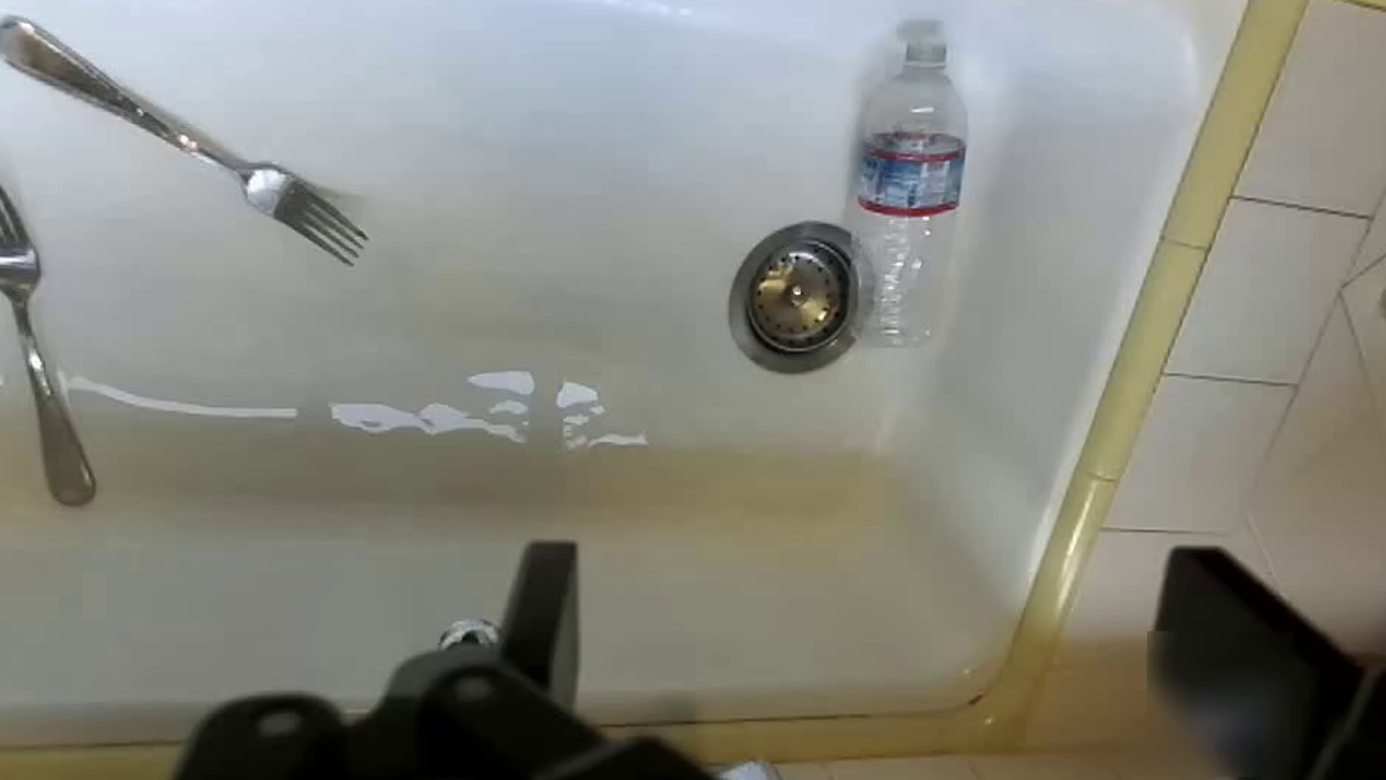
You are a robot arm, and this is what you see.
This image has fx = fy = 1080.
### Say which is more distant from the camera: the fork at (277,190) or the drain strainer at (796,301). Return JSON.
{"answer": "drain strainer"}

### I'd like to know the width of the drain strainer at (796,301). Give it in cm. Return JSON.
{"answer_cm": 10.1}

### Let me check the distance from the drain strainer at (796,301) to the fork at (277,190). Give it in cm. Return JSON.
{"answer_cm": 35.2}

